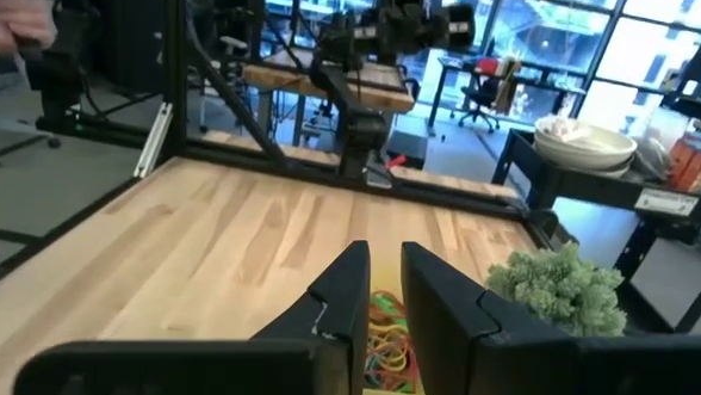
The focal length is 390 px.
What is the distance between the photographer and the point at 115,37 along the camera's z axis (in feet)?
10.405

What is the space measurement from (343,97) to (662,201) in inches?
45.53

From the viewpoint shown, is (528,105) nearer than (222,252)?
No

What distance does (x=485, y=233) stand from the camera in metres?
0.732

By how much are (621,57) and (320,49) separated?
4838 mm

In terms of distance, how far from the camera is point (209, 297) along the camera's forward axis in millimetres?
464

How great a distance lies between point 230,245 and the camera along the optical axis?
56.3 centimetres

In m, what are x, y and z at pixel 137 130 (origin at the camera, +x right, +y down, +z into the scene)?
(-0.444, -0.139, 0.814)

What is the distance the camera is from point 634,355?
0.035 m

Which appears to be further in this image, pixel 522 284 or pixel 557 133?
pixel 557 133

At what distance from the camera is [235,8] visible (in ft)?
6.991

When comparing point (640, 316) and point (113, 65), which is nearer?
point (640, 316)

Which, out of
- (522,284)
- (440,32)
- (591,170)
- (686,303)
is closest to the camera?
(522,284)

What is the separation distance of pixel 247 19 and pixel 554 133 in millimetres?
1834

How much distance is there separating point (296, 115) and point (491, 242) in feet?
7.463

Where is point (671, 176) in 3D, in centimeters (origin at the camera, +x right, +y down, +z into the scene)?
(108.3, -7.2, 127.8)

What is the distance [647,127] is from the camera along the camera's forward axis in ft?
4.736

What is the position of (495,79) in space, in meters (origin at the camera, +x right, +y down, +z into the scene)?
(1.517, -1.235, 4.028)

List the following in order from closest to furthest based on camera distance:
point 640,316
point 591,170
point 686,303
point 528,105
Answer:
1. point 591,170
2. point 640,316
3. point 686,303
4. point 528,105

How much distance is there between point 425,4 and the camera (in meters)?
0.549

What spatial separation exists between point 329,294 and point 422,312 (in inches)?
1.03

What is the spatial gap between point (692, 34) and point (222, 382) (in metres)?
5.829

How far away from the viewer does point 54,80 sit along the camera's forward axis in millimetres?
749
